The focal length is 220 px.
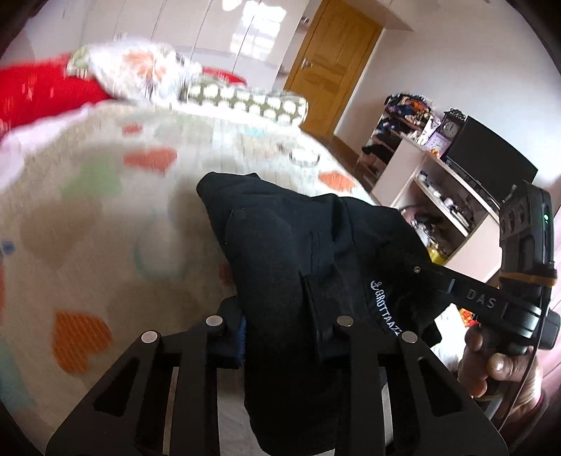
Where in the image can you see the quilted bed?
[88, 228]

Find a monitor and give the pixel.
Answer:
(487, 165)

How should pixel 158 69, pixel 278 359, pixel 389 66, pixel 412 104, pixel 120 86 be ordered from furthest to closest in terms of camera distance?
pixel 389 66
pixel 412 104
pixel 158 69
pixel 120 86
pixel 278 359

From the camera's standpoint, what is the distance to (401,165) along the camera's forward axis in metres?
1.414

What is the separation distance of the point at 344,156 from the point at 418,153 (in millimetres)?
1393

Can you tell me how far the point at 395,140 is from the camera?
5.719 ft

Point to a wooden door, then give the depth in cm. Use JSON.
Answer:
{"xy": [333, 67], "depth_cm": 225.3}

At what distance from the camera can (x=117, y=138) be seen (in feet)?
0.972

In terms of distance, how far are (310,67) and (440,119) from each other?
1748 mm

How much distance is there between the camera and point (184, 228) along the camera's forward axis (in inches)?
8.53

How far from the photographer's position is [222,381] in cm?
12.3

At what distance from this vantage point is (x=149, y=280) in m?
0.159

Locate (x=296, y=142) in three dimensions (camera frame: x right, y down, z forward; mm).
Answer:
(50, -235, 552)

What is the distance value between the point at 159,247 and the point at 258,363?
159 mm

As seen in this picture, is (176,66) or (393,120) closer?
(176,66)

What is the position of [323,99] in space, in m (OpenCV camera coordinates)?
(0.634, -1.814, 2.591)

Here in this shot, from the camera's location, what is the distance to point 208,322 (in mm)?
75

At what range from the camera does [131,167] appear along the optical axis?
0.258 m

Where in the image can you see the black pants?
(288, 253)

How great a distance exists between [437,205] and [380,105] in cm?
176.5

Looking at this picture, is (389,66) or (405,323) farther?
(389,66)
